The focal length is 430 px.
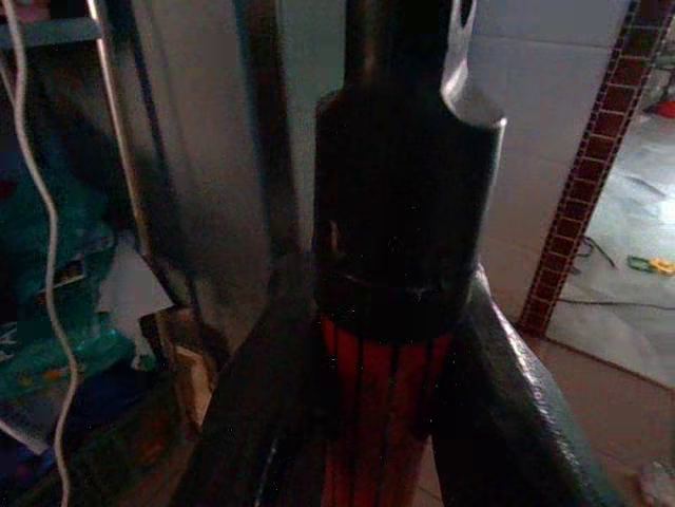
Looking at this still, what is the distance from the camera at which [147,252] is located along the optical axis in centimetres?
67.7

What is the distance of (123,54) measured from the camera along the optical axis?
559 millimetres

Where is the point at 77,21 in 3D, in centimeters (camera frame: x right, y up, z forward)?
(-29.4, 26.0, 47.5)

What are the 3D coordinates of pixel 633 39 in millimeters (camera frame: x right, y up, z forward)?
(508, 377, 748)

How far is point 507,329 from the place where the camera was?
0.213 feet

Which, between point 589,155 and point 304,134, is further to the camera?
point 589,155

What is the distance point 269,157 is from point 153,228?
1.113 ft

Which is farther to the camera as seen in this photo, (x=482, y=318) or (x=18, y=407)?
(x=18, y=407)

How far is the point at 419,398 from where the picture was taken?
0.067 meters

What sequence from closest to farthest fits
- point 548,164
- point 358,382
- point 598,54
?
1. point 358,382
2. point 598,54
3. point 548,164

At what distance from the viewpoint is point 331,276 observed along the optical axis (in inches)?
2.37

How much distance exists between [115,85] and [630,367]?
127.9 cm

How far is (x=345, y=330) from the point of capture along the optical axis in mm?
62

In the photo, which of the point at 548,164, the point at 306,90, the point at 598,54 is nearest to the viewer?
the point at 306,90

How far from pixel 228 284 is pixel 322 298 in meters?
0.672

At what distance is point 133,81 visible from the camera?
57.7 cm

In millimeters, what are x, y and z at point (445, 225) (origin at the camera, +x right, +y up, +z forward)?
(13, 4, 54)

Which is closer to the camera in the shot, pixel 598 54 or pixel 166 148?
pixel 166 148

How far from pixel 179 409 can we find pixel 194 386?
0.075 m

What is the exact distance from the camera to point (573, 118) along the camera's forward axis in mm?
869

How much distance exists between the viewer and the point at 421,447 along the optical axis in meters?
0.077

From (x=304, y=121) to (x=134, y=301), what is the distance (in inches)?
13.77

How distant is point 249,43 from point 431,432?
1.510 feet
